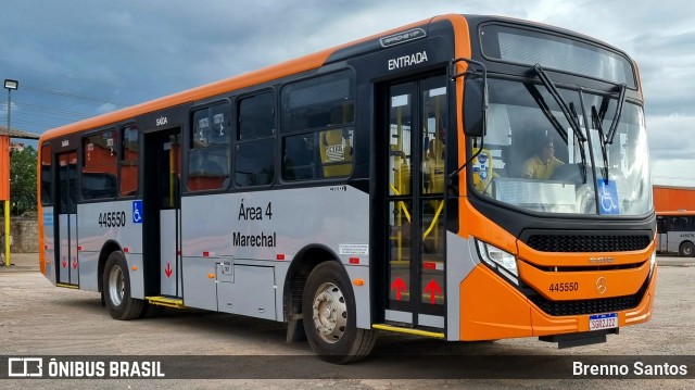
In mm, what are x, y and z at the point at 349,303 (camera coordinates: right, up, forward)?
(17, -1100, 8148)

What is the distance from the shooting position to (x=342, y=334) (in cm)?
830

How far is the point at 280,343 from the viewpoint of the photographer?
10.2 m

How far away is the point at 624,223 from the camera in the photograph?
7.47 metres

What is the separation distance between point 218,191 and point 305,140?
2054 mm

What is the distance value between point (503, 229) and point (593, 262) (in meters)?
0.98

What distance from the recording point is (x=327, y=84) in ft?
28.6

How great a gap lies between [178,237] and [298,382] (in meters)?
4.56

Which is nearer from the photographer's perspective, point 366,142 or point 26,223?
point 366,142

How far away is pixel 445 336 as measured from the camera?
22.9ft

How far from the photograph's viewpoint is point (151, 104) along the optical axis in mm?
12273

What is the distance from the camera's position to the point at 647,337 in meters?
10.5

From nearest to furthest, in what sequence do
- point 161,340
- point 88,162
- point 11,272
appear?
point 161,340 < point 88,162 < point 11,272

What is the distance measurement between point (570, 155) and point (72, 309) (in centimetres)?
1055

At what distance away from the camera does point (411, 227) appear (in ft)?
24.8

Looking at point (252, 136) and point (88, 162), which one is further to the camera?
point (88, 162)

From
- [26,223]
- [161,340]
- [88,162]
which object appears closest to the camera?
[161,340]

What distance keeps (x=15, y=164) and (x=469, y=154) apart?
168 ft

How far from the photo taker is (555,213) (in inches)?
276

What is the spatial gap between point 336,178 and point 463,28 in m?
2.19

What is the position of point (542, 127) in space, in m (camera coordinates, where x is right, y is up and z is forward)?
(1.76, 0.61, 7.24)

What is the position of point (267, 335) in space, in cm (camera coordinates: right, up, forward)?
(-110, -193, 1110)

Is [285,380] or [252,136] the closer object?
[285,380]
